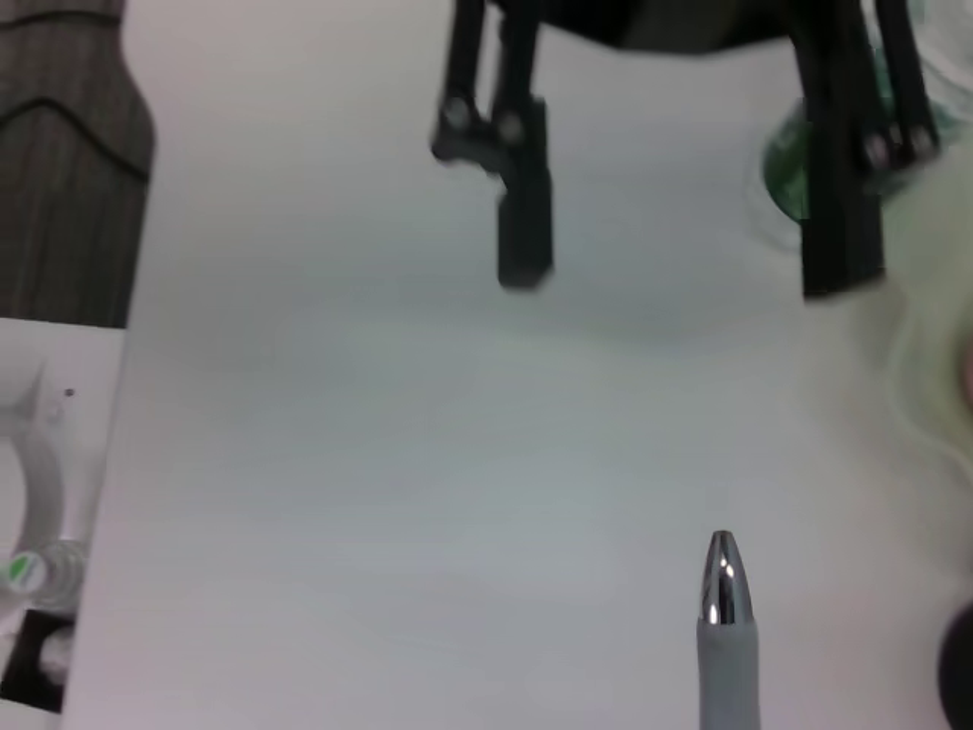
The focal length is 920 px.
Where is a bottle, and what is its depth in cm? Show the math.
Position in the image: (46, 574)
Edges: (39, 608), (49, 545)
Apparent size = sqrt((49 - 39)^2 + (608 - 545)^2) = 64 px
Physical size: about 5.3 cm
Depth = focal length * physical size / apparent size = 920 * 5.3 / 64 = 76.2 cm
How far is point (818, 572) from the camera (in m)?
0.41
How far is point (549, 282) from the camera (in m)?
0.43
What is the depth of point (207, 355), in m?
0.41
